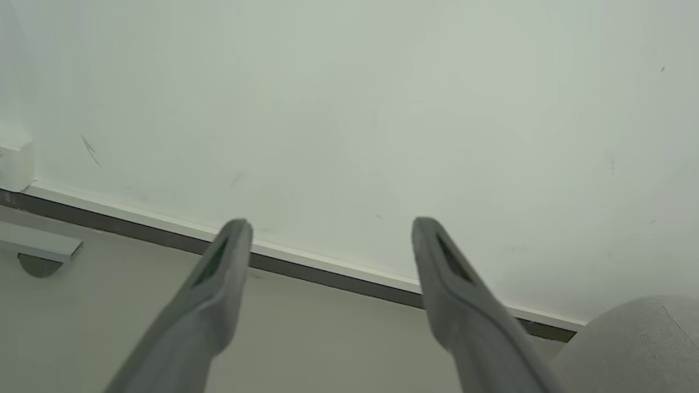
### Give me the range from the camera to the spot at pixel [455, 223].
a: 30.9in b: 52.6in
a

### Give me the range from the camera to the spot at pixel [439, 42].
a: 40.3in b: 24.1in
b

### Give me the range from the camera to the spot at pixel [87, 273].
a: 26.3in b: 14.4in c: 7.9in d: 48.2in
a

### Give me the range from the camera to the spot at pixel [308, 232].
a: 30.9in b: 19.0in
a

### Give me the range from the camera to the spot at pixel [471, 392].
a: 3.0in b: 4.5in
a

